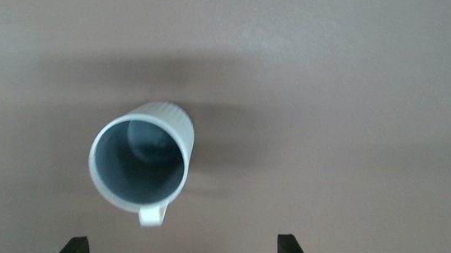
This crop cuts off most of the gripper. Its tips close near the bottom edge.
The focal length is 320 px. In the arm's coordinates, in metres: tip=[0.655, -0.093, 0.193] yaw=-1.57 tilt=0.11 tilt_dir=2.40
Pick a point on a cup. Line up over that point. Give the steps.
Cup: pixel (140, 164)
Going straight down, the gripper lands at: (207, 142)
Gap right in the image ≈ -0.075 m
Gap up in the image ≈ -0.024 m
Image right, in the arm's axes = (cos(yaw), sin(yaw)) = (cos(-1.57), sin(-1.57)) = (0.001, -1.000)
Image up, in the arm's axes = (-sin(yaw), cos(yaw)) = (1.000, 0.001)
Move = gap right × image right + gap up × image up = -0.075 × (0.001, -1.000) + (-0.024) × (1.000, 0.001) = (-0.024, 0.075) m
Target = tip + move = (0.655, -0.093) + (-0.024, 0.075) = (0.631, -0.018) m
Distance to move = √((-0.024)² + 0.075²) = 0.079 m
Lined up before moving (within 0.02 m)? 0.079 ≥ 0.02, so no
